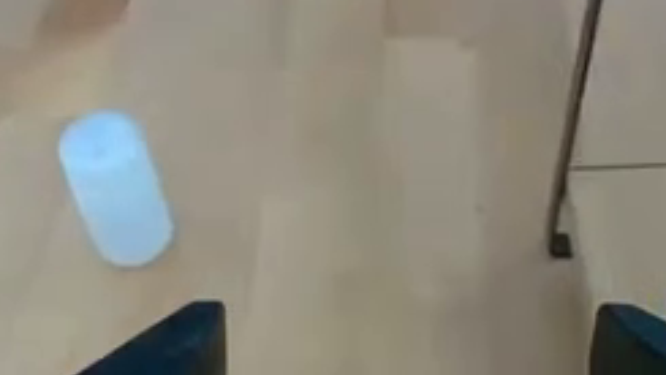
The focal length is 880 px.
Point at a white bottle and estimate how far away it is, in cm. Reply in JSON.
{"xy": [107, 156], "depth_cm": 33.1}
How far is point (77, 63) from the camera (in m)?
0.461
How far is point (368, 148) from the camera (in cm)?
40.9
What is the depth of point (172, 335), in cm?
9.7
